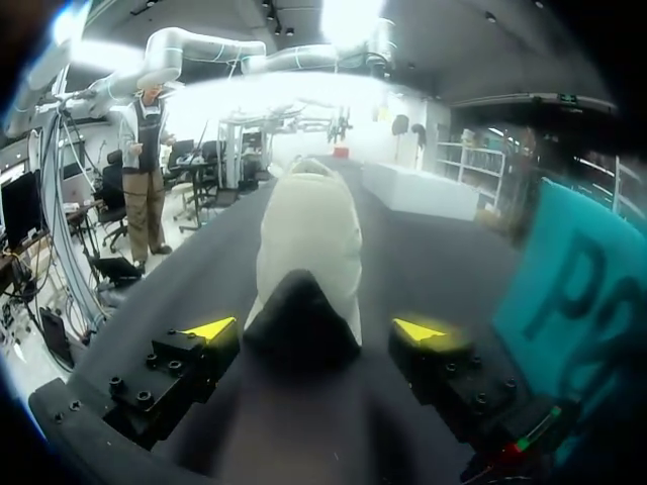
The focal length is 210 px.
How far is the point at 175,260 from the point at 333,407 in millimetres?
258

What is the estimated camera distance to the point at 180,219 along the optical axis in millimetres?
2456

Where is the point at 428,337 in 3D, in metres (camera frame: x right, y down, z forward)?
(0.047, 0.039, 0.076)

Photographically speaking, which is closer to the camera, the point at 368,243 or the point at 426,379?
the point at 426,379

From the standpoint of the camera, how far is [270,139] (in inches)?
149.11

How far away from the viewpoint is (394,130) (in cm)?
404.9

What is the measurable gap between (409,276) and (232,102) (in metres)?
2.20

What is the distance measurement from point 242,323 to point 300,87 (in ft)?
15.69

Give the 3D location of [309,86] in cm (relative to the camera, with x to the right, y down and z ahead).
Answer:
(-14.6, -332.2, 357.8)

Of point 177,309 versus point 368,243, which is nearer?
point 177,309

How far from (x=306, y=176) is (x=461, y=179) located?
457.2 centimetres

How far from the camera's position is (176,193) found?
7.719ft

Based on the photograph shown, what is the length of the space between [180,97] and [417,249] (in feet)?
18.62

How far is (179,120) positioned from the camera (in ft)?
11.54

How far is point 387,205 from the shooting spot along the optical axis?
547 mm

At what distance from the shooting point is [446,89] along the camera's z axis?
10.465 ft

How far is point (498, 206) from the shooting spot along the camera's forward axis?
2.39m

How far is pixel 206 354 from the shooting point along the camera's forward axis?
2.76 inches

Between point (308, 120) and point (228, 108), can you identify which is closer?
point (228, 108)

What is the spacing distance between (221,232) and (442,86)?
547.6cm

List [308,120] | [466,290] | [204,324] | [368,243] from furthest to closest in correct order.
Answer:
[308,120]
[368,243]
[466,290]
[204,324]

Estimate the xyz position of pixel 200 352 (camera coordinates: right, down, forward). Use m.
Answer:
(-0.044, 0.041, 0.066)

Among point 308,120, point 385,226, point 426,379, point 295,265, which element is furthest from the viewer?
point 308,120
